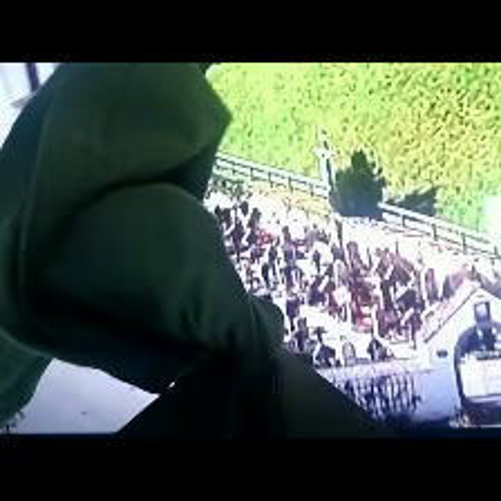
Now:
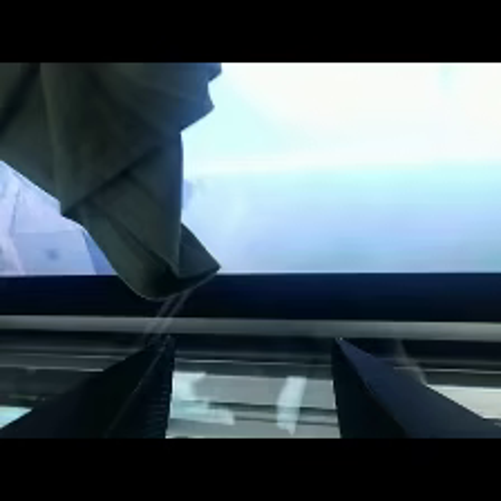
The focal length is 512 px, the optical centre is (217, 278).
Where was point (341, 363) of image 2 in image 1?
on the gripper
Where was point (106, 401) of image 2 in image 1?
on the gripper
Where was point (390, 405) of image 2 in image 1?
on the gripper
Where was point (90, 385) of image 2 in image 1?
on the gripper
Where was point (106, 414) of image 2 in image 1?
on the gripper
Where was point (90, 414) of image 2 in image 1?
on the gripper
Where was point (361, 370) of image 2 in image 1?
on the gripper
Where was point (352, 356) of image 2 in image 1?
on the gripper
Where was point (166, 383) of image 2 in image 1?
on the gripper
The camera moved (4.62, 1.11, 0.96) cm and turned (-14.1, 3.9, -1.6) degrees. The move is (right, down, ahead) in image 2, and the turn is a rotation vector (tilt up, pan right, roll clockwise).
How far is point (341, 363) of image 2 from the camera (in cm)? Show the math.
In image 1: it moves with the camera, so can't triangulate
Depth by eye ~ 15.2 cm
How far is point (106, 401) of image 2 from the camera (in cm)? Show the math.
In image 1: it moves with the camera, so can't triangulate
Depth by eye ~ 11.4 cm
